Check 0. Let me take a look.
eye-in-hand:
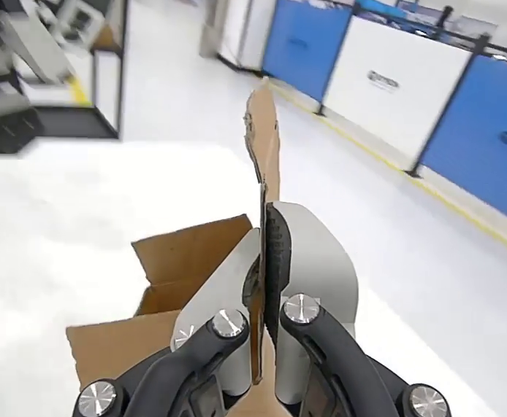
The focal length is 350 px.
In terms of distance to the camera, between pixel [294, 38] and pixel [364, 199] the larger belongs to pixel [294, 38].
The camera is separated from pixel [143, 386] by 0.07 m.
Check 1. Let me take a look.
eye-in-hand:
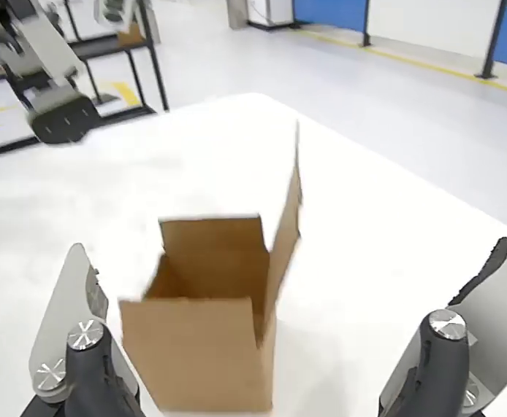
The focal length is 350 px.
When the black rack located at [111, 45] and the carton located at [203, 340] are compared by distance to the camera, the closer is the carton.
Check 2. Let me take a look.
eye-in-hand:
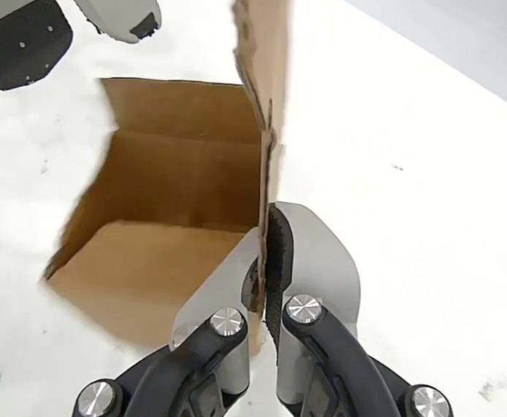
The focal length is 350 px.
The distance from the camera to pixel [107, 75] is 0.32 m.
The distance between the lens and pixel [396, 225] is 0.24 m.
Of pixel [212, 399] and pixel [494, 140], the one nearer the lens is pixel [212, 399].
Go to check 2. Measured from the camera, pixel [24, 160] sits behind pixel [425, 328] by 0.06 m.
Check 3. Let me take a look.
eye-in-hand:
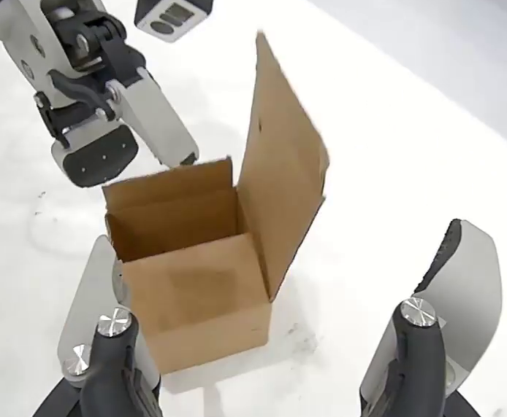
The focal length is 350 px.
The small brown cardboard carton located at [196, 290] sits 0.19 m from the camera.
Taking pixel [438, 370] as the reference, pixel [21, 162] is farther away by 0.27 m.
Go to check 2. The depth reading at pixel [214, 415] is 0.08 m.
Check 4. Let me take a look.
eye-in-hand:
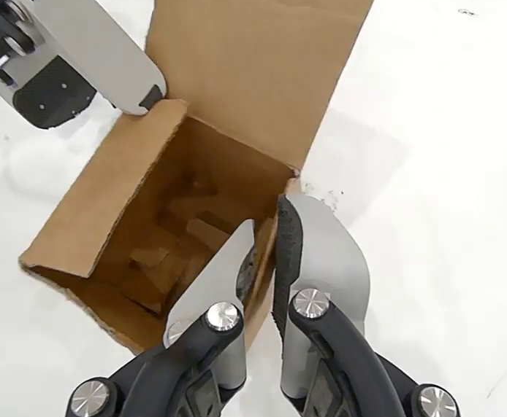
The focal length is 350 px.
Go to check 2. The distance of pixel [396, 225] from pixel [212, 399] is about 0.20 m.
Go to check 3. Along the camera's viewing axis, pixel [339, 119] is 0.38 m out.
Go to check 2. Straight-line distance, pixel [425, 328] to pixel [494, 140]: 0.18 m.
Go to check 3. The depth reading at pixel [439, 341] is 0.07 m.
